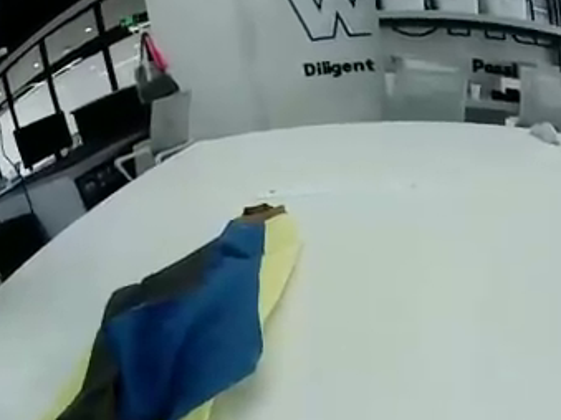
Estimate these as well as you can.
Please report the distance between the lens and the spot at pixel (x=268, y=288). Give it in mm.

331

I want to know how far the spot at pixel (x=550, y=245) is from the camera. Give it in mm.

326

Tell me the distance between the camera and the spot at pixel (x=129, y=174). Give it in mm.

2336

What distance is the spot at pixel (x=457, y=288) from the camera at in mm?

291

Distance, the spot at pixel (x=457, y=288) to the spot at pixel (x=550, y=245) in mm?

164

